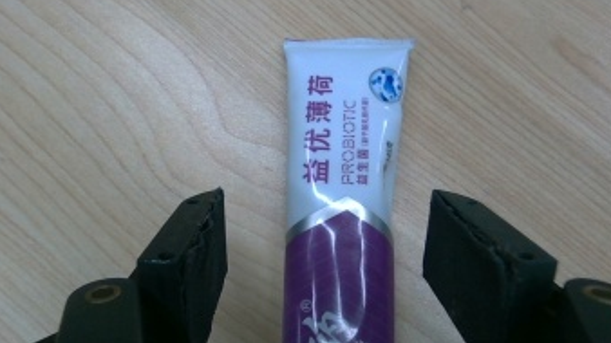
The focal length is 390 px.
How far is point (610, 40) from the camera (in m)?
0.149
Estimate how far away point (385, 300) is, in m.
0.115
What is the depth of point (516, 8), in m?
0.151
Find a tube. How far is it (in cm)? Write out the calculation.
Pixel: (346, 80)
Edges: (288, 223), (390, 224)
Apparent size = sqrt((390 - 288)**2 + (224 - 223)**2) = 102 px
Actual size ~ 3.1 cm
Depth = focal length * actual size / apparent size = 390 * 3.1 / 102 = 11.9 cm
